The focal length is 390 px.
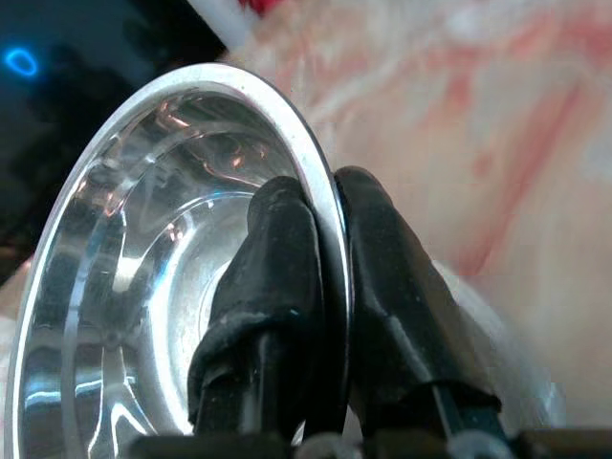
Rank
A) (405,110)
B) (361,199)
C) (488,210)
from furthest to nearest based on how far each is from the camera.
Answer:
1. (405,110)
2. (488,210)
3. (361,199)

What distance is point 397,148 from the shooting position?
10.03 inches

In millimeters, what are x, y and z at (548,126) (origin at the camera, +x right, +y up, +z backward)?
(123, 48, -192)

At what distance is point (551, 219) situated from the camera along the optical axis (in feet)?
0.533

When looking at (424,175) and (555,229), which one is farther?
(424,175)

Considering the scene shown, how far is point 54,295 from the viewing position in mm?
156

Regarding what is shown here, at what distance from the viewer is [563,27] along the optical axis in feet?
0.746

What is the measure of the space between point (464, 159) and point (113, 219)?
179mm

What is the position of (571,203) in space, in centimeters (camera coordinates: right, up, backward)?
(11.3, 0.8, -16.1)

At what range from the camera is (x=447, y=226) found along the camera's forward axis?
0.193 metres

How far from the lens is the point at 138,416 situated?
14.7 cm

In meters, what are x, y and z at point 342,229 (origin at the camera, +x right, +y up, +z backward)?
(0.007, -0.001, -0.068)

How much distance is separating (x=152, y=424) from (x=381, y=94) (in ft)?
0.890

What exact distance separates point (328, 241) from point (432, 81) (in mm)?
249

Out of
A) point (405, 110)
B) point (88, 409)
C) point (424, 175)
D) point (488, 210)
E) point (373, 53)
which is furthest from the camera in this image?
point (373, 53)

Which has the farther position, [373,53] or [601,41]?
[373,53]

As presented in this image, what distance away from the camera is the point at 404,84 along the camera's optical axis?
29.6cm

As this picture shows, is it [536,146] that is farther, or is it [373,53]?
[373,53]

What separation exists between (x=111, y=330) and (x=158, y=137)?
0.269ft

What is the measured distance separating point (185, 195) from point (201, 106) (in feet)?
0.145

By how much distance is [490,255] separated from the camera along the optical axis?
0.169m

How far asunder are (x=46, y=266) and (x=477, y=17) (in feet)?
1.054

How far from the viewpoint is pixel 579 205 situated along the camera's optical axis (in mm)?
159
